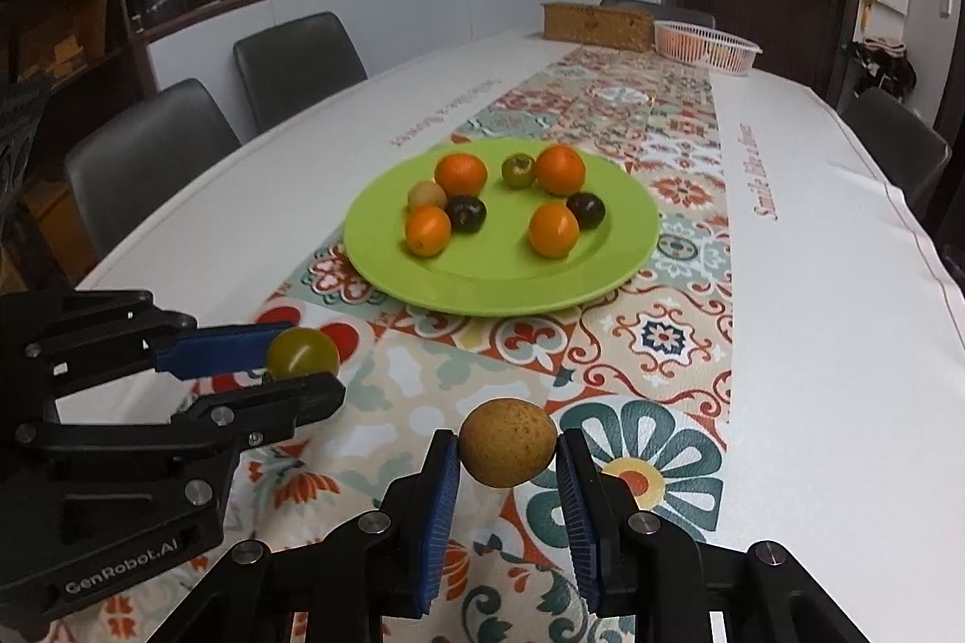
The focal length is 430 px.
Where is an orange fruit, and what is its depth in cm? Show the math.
Location: (554, 228)
Edges: (534, 249), (571, 212)
Size in the image = sqrt((571 - 534)**2 + (249 - 212)**2) = 52 px
Actual size ~ 3.3 cm
Distance from the camera = focal length * actual size / size in the image = 430 * 3.3 / 52 = 27.3 cm
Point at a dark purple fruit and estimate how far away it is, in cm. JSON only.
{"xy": [589, 209], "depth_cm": 27.6}
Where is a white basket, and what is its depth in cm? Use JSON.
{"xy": [694, 45], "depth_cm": 73.3}
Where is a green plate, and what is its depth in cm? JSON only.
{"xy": [488, 272], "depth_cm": 26.3}
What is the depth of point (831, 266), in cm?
27.9
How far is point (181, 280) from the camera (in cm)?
28.2
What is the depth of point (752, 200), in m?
0.342
